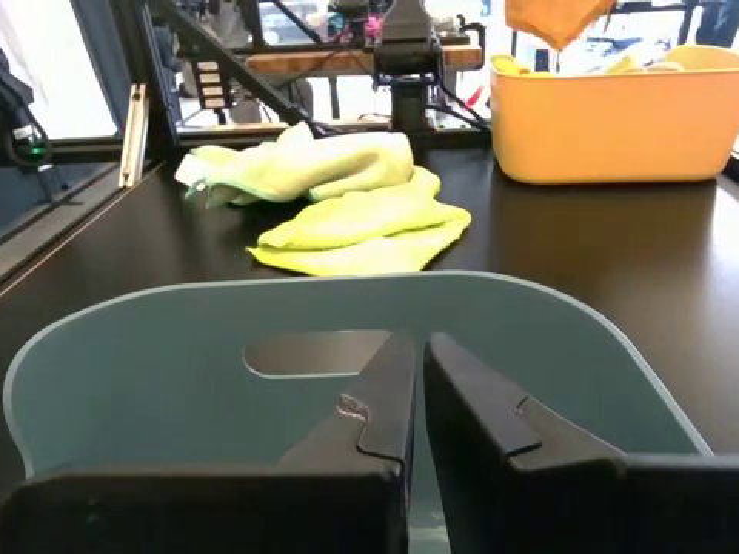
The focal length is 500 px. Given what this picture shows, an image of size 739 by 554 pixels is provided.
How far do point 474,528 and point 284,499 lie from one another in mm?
49

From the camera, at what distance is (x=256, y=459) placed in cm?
21.2

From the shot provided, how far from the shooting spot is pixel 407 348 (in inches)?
3.71

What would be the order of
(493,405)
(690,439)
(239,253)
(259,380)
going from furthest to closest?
(239,253) → (259,380) → (690,439) → (493,405)

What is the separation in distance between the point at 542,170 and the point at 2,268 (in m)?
0.542

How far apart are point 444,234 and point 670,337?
20.2cm

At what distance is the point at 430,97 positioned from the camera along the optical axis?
0.717m

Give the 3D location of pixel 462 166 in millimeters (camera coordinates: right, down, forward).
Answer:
(120, -141, 638)

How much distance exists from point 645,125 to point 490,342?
1.381ft

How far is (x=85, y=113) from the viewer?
124.60 inches

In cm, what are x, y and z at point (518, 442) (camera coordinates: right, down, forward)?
(1.8, 2.0, 6.1)

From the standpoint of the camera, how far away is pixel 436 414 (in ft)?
0.296

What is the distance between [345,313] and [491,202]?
14.96 inches

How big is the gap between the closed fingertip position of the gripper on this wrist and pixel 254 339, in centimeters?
10.0

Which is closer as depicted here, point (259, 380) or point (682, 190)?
point (259, 380)

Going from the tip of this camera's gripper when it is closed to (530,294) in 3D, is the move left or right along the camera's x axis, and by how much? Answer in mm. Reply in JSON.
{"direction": "right", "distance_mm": 47}

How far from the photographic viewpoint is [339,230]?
45.8 centimetres

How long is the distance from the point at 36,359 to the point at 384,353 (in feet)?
0.405

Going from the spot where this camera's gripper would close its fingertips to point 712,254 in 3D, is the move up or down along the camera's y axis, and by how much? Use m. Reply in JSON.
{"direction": "up", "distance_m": 0.037}

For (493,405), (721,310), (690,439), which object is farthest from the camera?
(721,310)

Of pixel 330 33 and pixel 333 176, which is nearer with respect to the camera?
pixel 333 176

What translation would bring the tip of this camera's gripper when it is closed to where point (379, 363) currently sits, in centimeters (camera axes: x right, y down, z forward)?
(-1.1, -0.3, -2.2)

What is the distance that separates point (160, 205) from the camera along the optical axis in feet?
1.934

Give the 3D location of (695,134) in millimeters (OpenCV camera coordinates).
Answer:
(334, -146, 500)

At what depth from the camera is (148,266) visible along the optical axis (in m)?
0.455

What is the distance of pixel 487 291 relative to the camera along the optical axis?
0.194 meters

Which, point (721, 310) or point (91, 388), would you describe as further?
point (721, 310)
